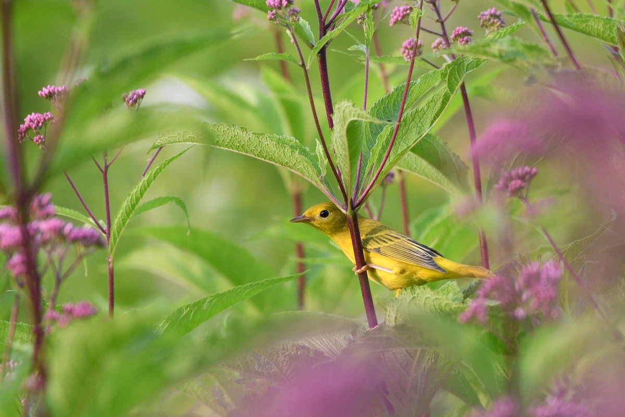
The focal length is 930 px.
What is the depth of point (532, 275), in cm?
49.8
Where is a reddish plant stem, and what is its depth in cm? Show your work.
Pixel: (319, 125)
Edge pixels: (288, 28), (343, 208)
Apparent size = sqrt((343 - 288)**2 + (208 - 28)**2) = 188 px
True size ~ 11.4 cm
Distance = focal length * true size / apparent size = 930 * 11.4 / 188 = 56.4 cm
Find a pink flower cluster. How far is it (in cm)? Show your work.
Pixel: (520, 294)
Edge pixels: (460, 316), (559, 282)
Apparent size = sqrt((559 - 460)**2 + (316 - 282)**2) = 105 px
True size ~ 5.5 cm
Distance = focal length * true size / apparent size = 930 * 5.5 / 105 = 48.7 cm
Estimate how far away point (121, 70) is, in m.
0.451
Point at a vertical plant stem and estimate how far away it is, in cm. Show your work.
Pixel: (108, 234)
Edge pixels: (104, 152), (112, 317)
Apparent size = sqrt((112 - 104)**2 + (317 - 152)**2) = 165 px
True size ~ 11.0 cm
Distance = focal length * true size / apparent size = 930 * 11.0 / 165 = 62.0 cm
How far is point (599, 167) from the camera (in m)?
0.462
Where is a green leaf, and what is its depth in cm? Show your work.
Pixel: (215, 305)
Edge pixels: (160, 329), (300, 273)
Apparent size = sqrt((300 - 160)**2 + (329 - 273)**2) = 151 px
True size ~ 9.0 cm
Distance = focal length * true size / apparent size = 930 * 9.0 / 151 = 55.4 cm
